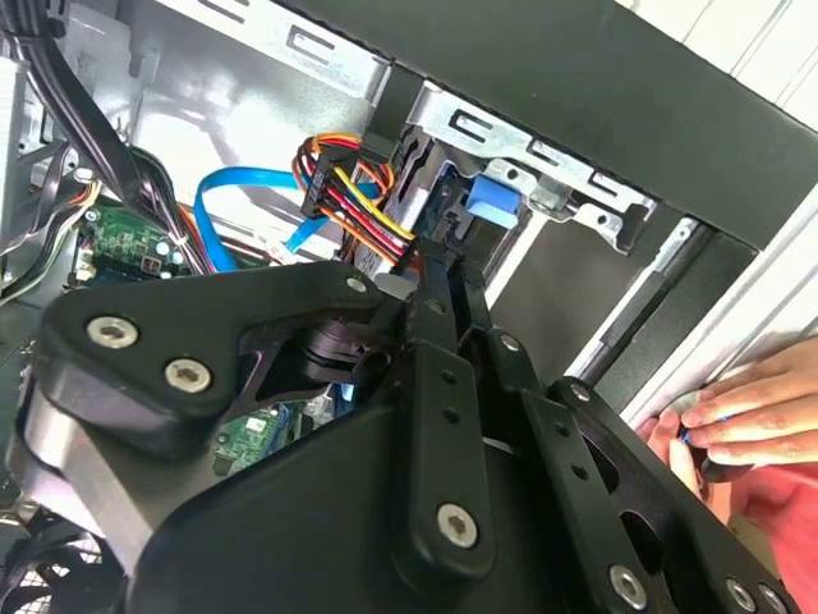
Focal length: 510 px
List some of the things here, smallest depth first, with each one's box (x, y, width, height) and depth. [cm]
silver metal bracket: [158, 0, 232, 102]; 12.6 cm
silver metal bracket: [408, 82, 249, 132]; 14.0 cm
blue flat cable: [193, 168, 185, 104]; 15.6 cm
blue plastic latch: [467, 175, 53, 54]; 16.3 cm
multicolored power cable: [293, 133, 120, 131]; 16.6 cm
black cable bundle: [0, 0, 211, 274]; 20.7 cm
green circuit board: [87, 206, 102, 70]; 30.7 cm
black cable bundle: [1, 209, 73, 90]; 30.9 cm
blue flat cable: [263, 404, 30, 54]; 37.7 cm
green circuit board: [215, 408, 71, 68]; 40.0 cm

